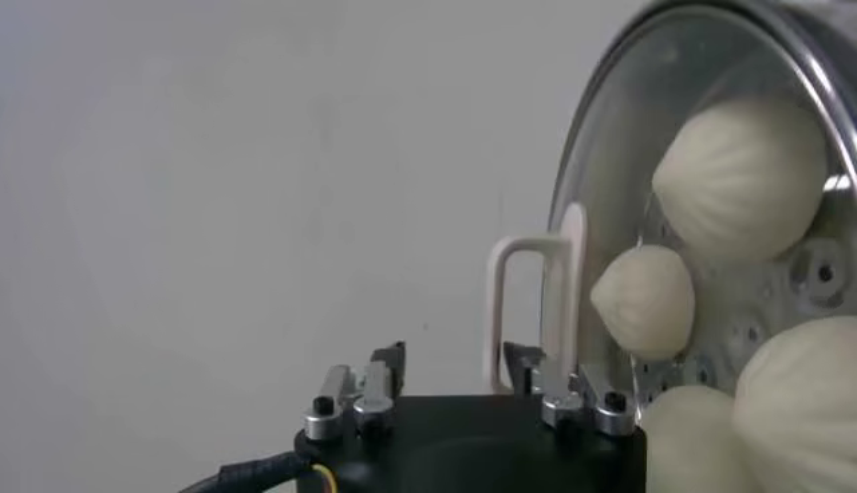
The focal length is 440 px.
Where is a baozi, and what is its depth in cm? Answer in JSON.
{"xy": [739, 174], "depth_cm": 19.3}
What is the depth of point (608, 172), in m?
0.307
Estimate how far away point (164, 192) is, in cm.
53.3
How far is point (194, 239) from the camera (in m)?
0.537
